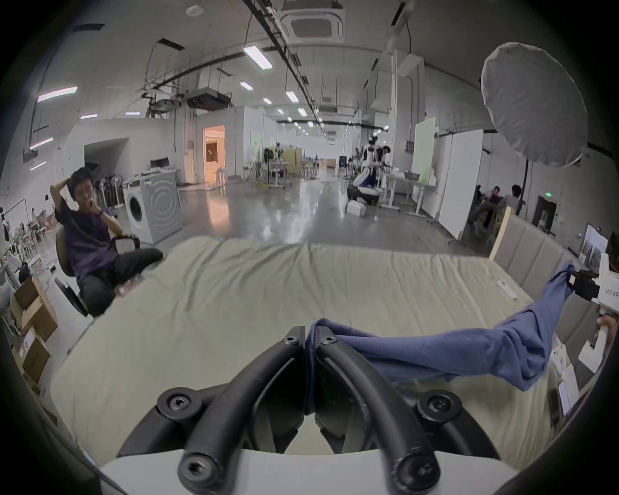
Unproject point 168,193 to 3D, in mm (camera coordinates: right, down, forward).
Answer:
(-1787, -698, 1815)

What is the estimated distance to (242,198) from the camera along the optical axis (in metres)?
4.05

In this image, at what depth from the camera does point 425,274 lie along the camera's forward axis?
71.9 centimetres

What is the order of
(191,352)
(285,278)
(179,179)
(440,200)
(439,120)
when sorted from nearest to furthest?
(191,352), (285,278), (440,200), (439,120), (179,179)

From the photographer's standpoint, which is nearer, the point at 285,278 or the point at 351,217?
the point at 285,278

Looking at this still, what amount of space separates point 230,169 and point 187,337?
7.05 m

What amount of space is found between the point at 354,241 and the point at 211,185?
540.7 centimetres

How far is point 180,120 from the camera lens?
14.940 feet

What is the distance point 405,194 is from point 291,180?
12.546ft

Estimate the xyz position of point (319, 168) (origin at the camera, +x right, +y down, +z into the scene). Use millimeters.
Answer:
(373, -3010, 6533)

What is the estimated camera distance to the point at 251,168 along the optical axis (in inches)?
237.77

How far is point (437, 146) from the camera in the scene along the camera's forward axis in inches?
113.03

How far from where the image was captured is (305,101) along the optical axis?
5.84m

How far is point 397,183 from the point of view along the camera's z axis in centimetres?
473.7

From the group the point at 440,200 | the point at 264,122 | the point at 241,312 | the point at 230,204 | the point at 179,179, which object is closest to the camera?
the point at 241,312

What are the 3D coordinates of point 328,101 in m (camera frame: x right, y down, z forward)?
(0.731, -5.886, 5.806)

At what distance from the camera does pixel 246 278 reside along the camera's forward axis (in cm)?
65.9

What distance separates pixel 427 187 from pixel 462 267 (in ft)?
11.67

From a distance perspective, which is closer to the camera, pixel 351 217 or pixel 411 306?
pixel 411 306

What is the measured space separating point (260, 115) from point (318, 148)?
112.89 inches

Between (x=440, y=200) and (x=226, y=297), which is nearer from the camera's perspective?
(x=226, y=297)

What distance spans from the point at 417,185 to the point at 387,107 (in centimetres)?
391.4

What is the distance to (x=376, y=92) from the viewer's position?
4.67m
